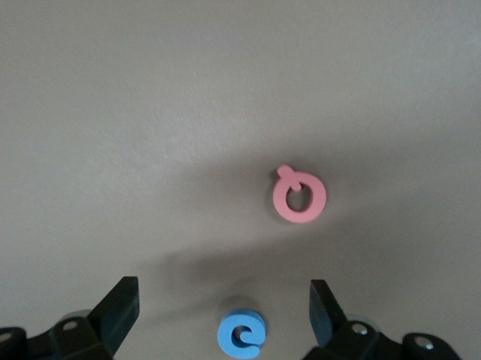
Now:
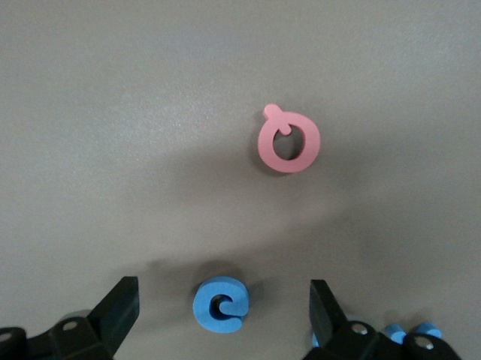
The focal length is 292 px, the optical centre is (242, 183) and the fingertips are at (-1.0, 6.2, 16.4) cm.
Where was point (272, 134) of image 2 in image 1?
[285, 191]
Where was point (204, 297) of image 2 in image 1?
[227, 328]
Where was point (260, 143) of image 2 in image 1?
[274, 198]
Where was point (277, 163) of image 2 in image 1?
[289, 214]
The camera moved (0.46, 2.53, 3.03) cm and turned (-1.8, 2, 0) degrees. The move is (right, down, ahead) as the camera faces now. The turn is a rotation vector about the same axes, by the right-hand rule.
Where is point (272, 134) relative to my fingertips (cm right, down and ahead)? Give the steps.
Match in image 1: (285, 191)
Lens distortion: small
Without the rotation = (285, 191) rotated by (1.8, -2, 0) degrees = (275, 182)
Shift in y = 182 - 134 = 48 px
Pixels from centre = 182 - 183 = -1 px
Depth = (focal length * move down - pixels from centre * move ahead) / shift = (292 * 2.53 - (-1) * 3.03) / 48 = (738.76 - (-3.03)) / 48 = 741.79 / 48 = 15.5 cm
Right of the camera = (x - centre x) * depth / focal length = (272 - 242) * 15.5 / 292 = 1.6 cm
Down from the camera = (y - centre y) * depth / focal length = (134 - 183) * 15.5 / 292 = -2.6 cm
Offset = (right, down, depth) - fingertips = (1.6, -2.6, 15.5) - (-1.0, 6.2, 16.4) = (2.6, -8.8, -0.9) cm
Between the fingers? no
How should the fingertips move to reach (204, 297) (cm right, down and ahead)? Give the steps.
Match in image 1: (227, 328)
Lens distortion: small
Without the rotation = (227, 328) rotated by (1.8, -2, 0) degrees = (217, 317)
Shift in y = 317 - 297 = 20 px
Pixels from centre = 317 - 183 = 134 px
Depth = (focal length * move down - pixels from centre * move ahead) / shift = (292 * 2.53 - 134 * 3.03) / 20 = (738.76 - 406.02) / 20 = 332.74 / 20 = 16.6 cm
Right of the camera = (x - centre x) * depth / focal length = (204 - 242) * 16.6 / 292 = -2.2 cm
Down from the camera = (y - centre y) * depth / focal length = (297 - 183) * 16.6 / 292 = 6.5 cm
Offset = (right, down, depth) - fingertips = (-2.2, 6.5, 16.6) - (-1.0, 6.2, 16.4) = (-1.2, 0.3, 0.2) cm
Between the fingers? yes
